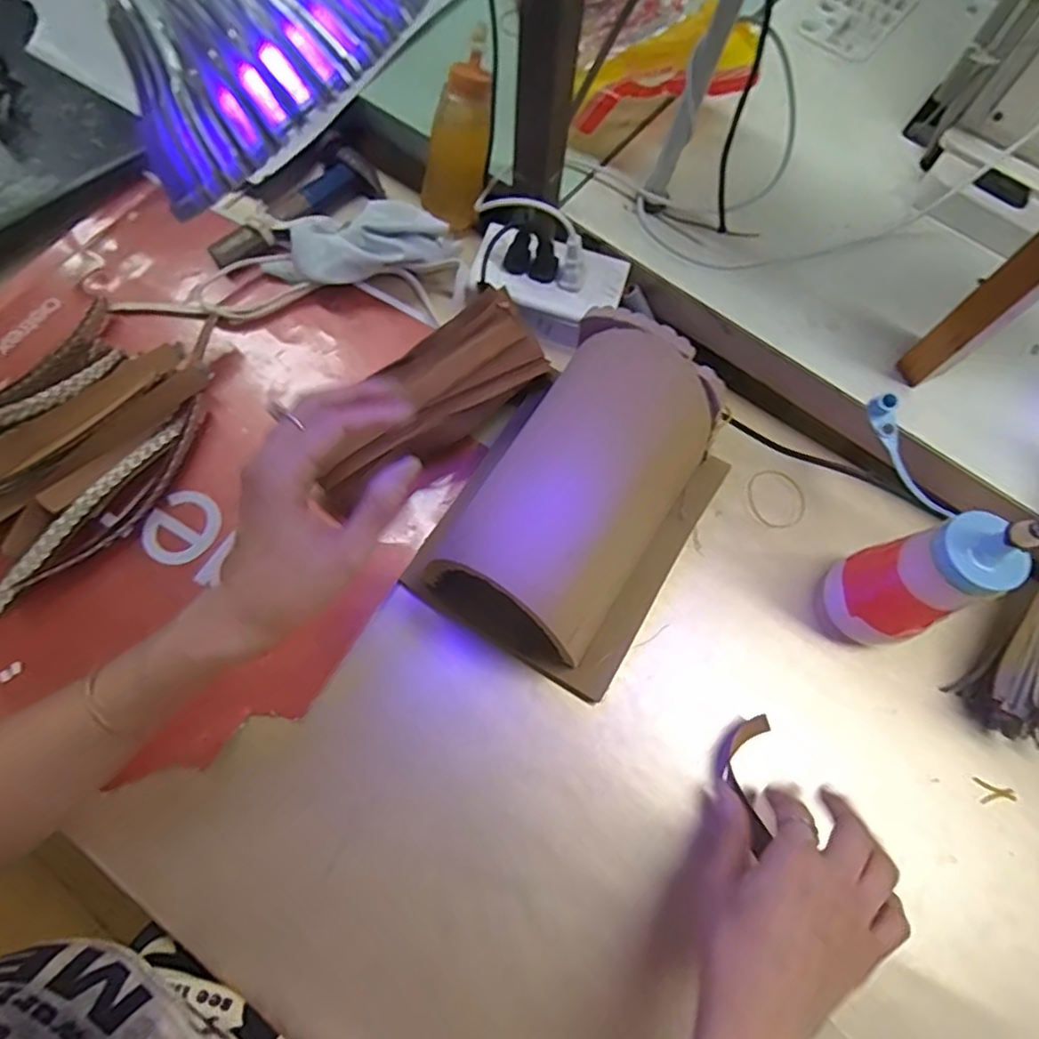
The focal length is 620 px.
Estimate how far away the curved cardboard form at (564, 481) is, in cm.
41.4
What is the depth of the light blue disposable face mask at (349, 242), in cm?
51.1
